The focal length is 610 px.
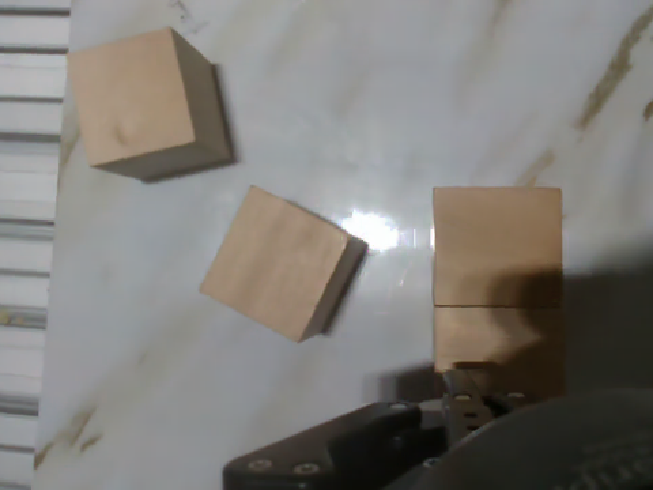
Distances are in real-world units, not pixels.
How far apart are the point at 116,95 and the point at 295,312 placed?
117 millimetres

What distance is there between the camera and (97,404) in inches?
12.37

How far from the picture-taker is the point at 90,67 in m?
0.263

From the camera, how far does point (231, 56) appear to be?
1.007 feet

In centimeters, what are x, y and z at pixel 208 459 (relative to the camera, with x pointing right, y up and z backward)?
(-5.8, -10.5, -30.7)

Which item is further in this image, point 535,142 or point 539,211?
point 535,142

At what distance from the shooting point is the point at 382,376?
29.7cm

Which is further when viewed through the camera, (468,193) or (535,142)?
(535,142)

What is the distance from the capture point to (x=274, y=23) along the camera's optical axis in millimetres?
304

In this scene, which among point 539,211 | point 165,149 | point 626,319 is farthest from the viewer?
point 626,319

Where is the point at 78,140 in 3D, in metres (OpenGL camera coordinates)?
(-0.124, 0.052, -0.317)

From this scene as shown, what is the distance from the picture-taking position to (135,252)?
313mm

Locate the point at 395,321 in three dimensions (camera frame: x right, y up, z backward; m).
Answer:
(0.033, -0.037, -0.296)

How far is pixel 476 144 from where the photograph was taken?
29.1 cm

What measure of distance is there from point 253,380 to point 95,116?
0.140m

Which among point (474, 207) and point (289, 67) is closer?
point (474, 207)

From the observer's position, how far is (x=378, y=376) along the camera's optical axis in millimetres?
297

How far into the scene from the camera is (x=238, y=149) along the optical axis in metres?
0.306

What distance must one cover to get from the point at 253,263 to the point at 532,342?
117 millimetres

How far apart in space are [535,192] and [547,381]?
75 millimetres

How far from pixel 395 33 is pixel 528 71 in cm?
6.6

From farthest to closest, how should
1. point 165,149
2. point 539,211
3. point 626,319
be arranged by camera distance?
point 626,319 > point 165,149 > point 539,211

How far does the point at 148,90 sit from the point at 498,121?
0.519ft
